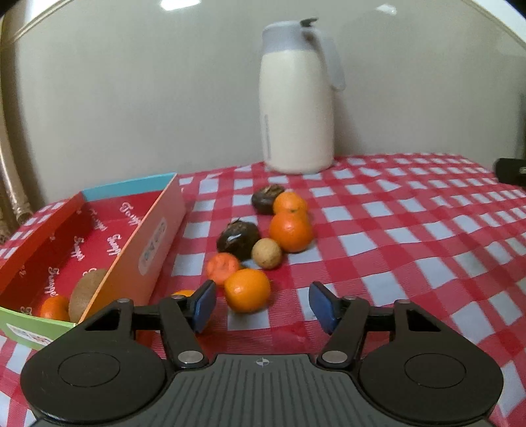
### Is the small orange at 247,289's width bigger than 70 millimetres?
No.

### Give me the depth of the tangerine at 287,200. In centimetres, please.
Looks like 25.5 centimetres.

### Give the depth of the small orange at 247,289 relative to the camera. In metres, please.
Approximately 0.163 metres.

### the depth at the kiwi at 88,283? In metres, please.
Depth: 0.137 metres.

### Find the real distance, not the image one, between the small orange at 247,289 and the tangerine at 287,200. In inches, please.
Approximately 4.8 inches.

